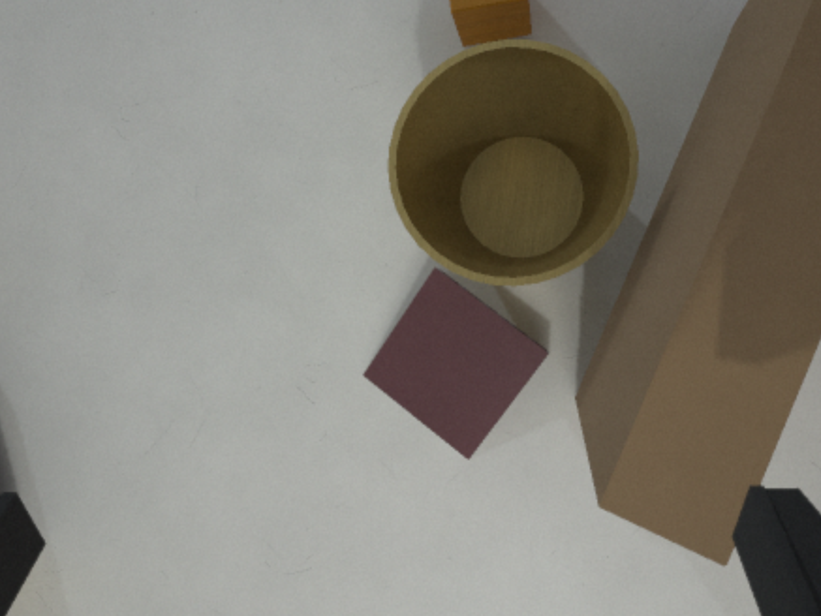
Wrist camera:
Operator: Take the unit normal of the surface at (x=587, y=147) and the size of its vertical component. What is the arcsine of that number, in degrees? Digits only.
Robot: 10
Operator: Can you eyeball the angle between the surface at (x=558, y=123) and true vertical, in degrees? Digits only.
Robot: 10
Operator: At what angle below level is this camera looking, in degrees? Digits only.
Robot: 78
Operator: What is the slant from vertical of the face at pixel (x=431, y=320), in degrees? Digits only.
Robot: 75
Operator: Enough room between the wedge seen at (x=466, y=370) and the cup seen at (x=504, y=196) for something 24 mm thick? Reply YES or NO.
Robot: NO
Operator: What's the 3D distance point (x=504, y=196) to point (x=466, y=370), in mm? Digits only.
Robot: 84
